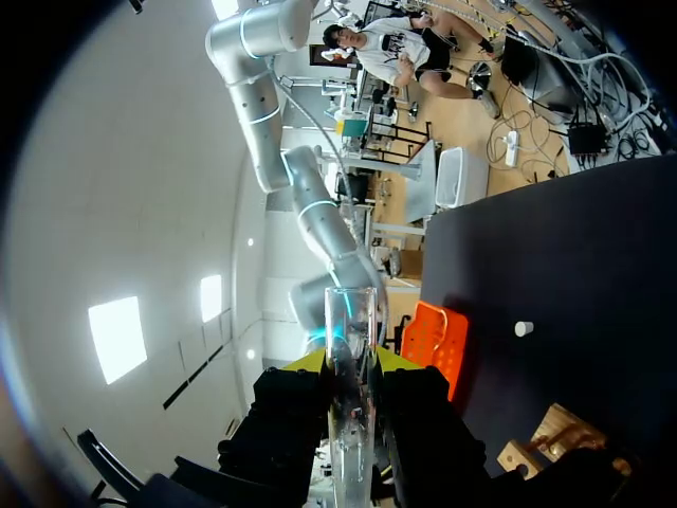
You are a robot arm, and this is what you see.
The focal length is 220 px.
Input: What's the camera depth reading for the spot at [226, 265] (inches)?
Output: 131.1
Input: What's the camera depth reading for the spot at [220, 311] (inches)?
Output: 120.1
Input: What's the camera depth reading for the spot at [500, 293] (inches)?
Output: 12.7
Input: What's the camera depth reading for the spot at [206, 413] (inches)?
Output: 83.7
